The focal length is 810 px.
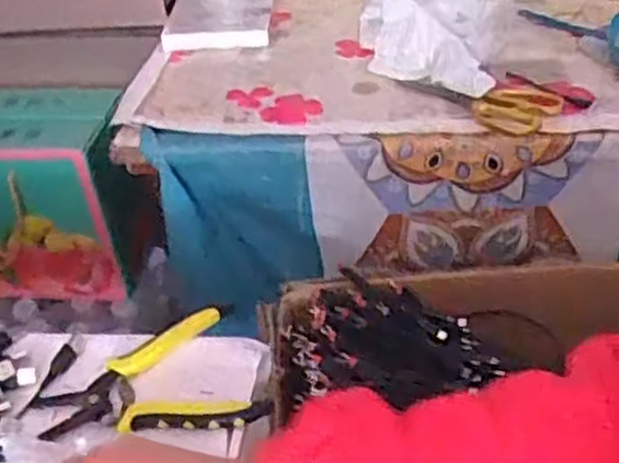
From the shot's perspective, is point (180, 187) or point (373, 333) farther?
point (180, 187)

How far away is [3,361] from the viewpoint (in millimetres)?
585

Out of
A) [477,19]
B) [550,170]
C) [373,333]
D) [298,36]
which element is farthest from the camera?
[298,36]

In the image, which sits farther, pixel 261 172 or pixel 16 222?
pixel 16 222

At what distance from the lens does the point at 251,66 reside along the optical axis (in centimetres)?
93.8

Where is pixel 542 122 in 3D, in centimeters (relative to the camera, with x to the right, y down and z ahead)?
(22.5, -10.5, 77.8)

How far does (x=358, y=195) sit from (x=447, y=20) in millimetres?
218

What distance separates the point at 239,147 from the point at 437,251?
23.6 centimetres

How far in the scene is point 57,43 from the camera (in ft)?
3.478

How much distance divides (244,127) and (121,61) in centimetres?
31.7

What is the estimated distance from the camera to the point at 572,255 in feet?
2.835

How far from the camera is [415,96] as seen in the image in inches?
33.27

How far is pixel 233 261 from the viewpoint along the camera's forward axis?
901 millimetres

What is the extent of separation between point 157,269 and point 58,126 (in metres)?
0.335

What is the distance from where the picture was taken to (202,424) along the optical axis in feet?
1.785

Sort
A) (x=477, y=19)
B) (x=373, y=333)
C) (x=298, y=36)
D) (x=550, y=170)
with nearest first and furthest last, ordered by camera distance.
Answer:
(x=373, y=333)
(x=550, y=170)
(x=477, y=19)
(x=298, y=36)

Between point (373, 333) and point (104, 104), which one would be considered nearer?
point (373, 333)

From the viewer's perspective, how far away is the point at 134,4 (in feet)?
3.450

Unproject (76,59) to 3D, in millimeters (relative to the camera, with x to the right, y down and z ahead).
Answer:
(-303, -224, 1075)

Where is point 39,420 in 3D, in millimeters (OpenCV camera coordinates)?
(-187, 132, 567)

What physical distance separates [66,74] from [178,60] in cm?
21.5

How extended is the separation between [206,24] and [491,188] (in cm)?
39.9

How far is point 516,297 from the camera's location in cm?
78.7
